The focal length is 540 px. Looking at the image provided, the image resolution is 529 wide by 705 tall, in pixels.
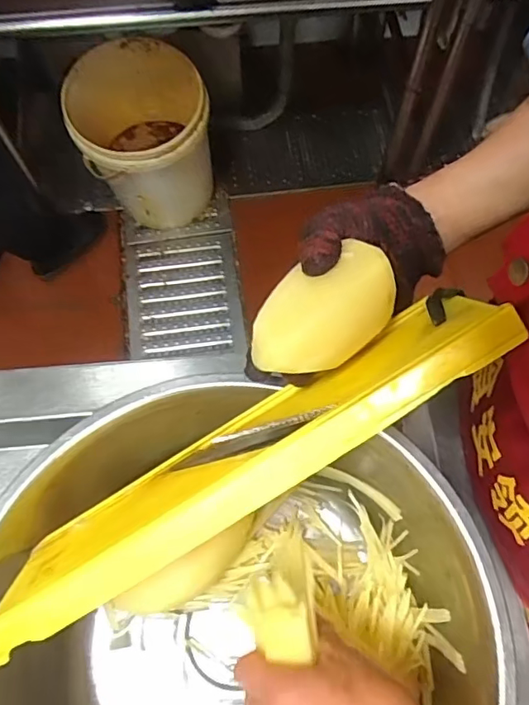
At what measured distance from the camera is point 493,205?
0.379 metres

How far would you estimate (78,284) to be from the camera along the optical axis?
151.7 cm

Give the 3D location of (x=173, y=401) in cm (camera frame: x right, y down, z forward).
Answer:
(-6.7, 3.6, 40.4)

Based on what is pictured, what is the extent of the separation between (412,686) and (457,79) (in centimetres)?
130.1

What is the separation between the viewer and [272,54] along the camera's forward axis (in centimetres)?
200.0

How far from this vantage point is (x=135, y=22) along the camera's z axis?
1115 mm

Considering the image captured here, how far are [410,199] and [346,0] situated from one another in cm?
96.2

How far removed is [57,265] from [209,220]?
0.454m

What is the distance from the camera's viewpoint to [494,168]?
374mm

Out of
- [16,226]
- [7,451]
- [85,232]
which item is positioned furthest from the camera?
[85,232]

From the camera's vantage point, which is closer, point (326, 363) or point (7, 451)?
point (326, 363)

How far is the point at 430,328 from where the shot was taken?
0.331 meters

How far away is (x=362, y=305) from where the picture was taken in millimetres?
331

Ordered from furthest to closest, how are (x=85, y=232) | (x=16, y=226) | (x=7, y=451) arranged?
(x=85, y=232), (x=16, y=226), (x=7, y=451)

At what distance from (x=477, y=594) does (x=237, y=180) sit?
1.648 m

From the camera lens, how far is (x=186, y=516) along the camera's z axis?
29.9 centimetres

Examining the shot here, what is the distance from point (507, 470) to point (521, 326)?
13.2 cm

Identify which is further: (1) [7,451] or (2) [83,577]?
(1) [7,451]

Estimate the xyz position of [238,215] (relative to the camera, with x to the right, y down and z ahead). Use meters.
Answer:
(-0.074, -0.394, 1.576)

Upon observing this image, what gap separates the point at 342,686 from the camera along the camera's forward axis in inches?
11.60

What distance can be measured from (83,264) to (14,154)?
346 millimetres

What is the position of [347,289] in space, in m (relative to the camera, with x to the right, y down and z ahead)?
(0.051, -0.039, 0.331)

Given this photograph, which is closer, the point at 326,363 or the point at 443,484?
the point at 326,363
